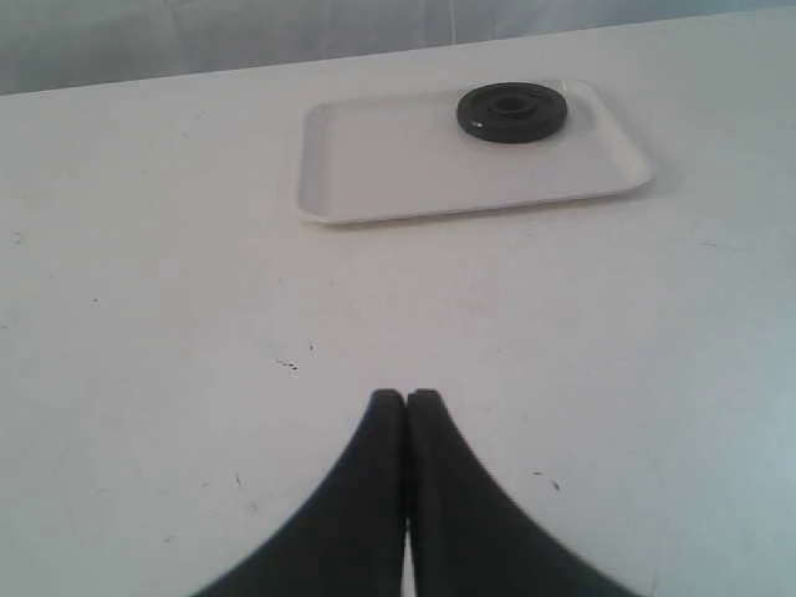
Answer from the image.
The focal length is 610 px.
Tell me how much farther the gripper must advance to line up with the tray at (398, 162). Use inches. Roughly is fine. Just the number.
Answer: 15
